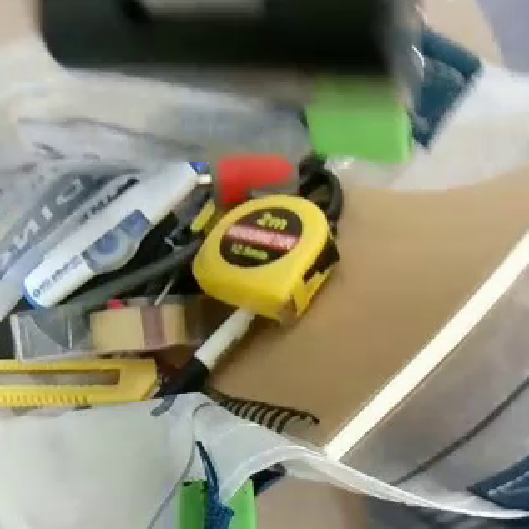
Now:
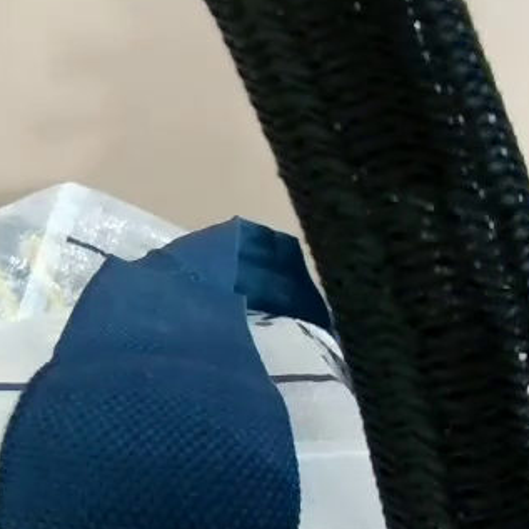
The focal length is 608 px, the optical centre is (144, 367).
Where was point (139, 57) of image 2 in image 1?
out of view
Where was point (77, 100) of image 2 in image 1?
out of view
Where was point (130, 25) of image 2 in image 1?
out of view
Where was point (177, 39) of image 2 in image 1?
out of view
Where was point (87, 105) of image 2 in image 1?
out of view
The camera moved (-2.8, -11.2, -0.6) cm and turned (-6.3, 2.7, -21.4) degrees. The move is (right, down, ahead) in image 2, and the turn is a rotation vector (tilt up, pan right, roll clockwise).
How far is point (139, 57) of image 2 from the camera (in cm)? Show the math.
Match in image 1: out of view, so can't triangulate
Depth ≈ 30.3 cm
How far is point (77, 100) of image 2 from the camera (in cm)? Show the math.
Match in image 1: out of view, so can't triangulate
Depth ≈ 30.8 cm
